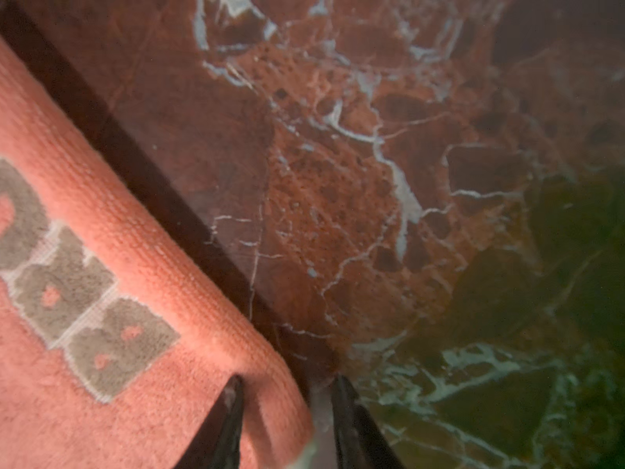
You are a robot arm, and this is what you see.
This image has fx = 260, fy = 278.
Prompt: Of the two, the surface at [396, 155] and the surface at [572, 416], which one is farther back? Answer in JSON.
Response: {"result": "surface at [572, 416]"}

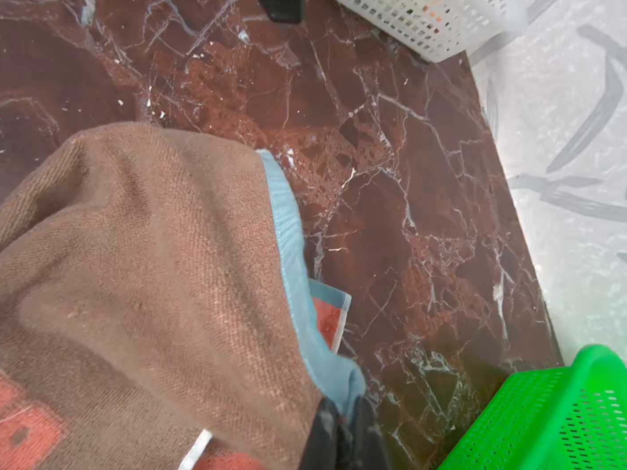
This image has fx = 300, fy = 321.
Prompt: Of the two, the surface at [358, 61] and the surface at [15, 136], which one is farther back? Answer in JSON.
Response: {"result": "surface at [358, 61]"}

